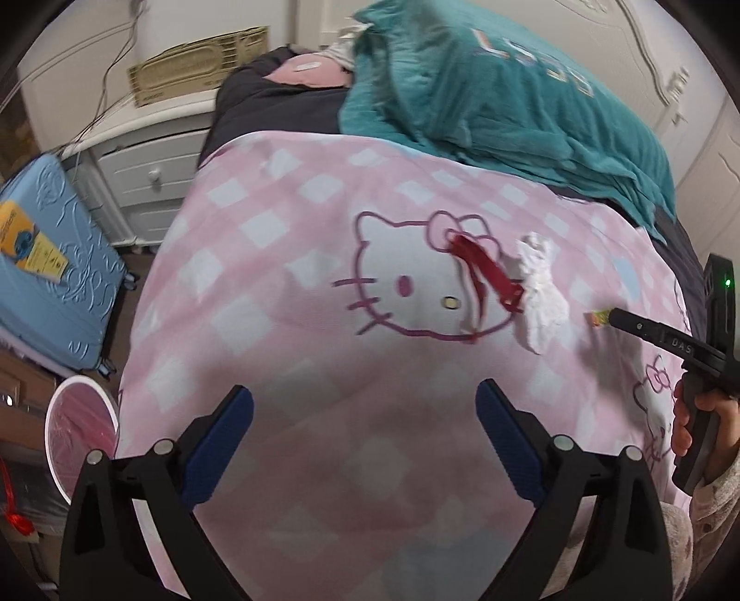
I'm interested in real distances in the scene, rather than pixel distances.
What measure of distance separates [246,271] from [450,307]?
0.536 feet

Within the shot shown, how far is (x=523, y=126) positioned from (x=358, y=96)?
25.3 centimetres

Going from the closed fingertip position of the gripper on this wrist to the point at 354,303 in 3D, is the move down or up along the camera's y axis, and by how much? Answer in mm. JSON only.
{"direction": "up", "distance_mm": 40}

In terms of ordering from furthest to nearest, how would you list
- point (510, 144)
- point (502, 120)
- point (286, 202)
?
point (510, 144) → point (502, 120) → point (286, 202)

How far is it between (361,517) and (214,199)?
30.1cm

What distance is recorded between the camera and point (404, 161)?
296mm

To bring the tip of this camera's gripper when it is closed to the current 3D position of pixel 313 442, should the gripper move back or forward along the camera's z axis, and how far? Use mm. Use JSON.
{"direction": "forward", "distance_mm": 30}

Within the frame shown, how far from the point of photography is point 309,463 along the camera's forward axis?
15.4 centimetres

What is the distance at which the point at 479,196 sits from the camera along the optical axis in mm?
298

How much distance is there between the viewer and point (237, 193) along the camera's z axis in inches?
9.90

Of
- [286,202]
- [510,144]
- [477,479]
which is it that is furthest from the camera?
[510,144]

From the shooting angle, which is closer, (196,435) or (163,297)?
(196,435)

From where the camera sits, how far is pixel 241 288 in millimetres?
202

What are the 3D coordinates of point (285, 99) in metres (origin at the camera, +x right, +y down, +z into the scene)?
(-0.131, -0.340, 0.352)

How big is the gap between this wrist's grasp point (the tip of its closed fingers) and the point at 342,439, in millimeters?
59

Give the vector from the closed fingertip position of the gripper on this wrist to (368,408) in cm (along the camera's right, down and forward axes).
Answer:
(0.1, 2.8, 4.5)

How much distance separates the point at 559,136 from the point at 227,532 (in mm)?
577

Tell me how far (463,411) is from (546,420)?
0.265ft

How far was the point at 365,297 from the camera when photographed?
20.9 cm

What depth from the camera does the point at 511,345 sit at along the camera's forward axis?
210 mm

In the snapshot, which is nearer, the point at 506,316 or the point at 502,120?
the point at 506,316

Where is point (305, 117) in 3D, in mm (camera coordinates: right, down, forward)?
(-84, -267, 322)

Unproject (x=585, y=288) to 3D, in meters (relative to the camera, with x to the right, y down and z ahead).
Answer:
(0.254, -0.025, 0.257)

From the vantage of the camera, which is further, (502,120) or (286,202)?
(502,120)

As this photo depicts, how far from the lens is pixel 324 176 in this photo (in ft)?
0.88

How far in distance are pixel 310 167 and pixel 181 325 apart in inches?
8.03

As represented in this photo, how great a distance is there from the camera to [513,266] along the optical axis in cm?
25.0
